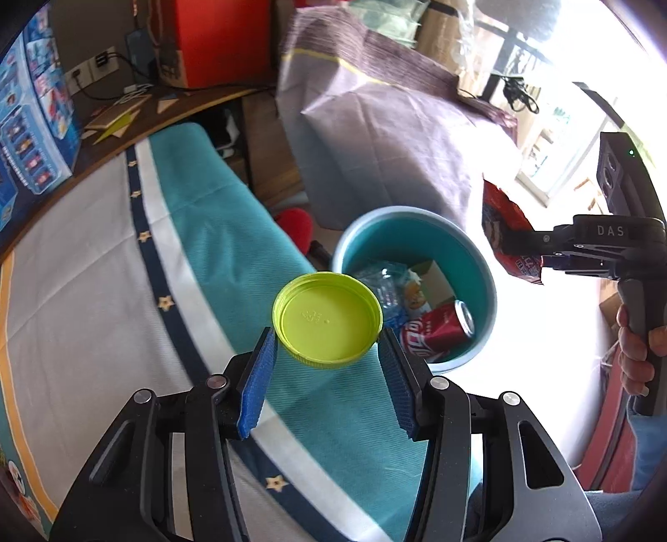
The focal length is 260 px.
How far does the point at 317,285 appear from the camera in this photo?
5.53 inches

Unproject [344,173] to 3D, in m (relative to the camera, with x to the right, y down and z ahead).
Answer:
(0.033, -0.176, 0.441)

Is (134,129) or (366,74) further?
(366,74)

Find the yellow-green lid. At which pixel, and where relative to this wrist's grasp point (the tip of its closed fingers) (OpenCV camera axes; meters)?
(327, 319), offset (0.001, -0.010, -0.001)

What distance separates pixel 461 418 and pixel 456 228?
0.351m

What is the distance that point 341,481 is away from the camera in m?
0.147

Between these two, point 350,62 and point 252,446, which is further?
point 350,62

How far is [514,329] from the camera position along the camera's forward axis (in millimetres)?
694

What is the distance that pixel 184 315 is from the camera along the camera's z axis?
0.652 ft

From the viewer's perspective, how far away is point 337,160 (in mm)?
431

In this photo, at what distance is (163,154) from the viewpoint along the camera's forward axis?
30.5 cm

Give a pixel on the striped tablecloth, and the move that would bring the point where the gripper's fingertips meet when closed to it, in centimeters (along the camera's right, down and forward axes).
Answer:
[234, 250], offset (-8.8, -5.4, 10.5)

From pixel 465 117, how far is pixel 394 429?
59.4cm

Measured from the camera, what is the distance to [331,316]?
0.130 metres

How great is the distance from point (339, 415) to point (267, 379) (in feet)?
0.348

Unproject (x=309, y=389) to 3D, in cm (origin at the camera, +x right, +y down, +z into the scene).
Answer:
(-1.3, 9.2, 18.3)

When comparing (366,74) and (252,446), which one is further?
(366,74)

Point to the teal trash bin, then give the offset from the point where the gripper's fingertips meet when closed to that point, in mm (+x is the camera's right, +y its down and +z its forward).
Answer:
[480, 267], offset (227, -40, 200)

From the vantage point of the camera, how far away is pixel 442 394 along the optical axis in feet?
0.221

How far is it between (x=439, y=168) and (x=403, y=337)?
0.275 meters

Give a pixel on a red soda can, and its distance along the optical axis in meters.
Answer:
(438,332), 0.300 meters
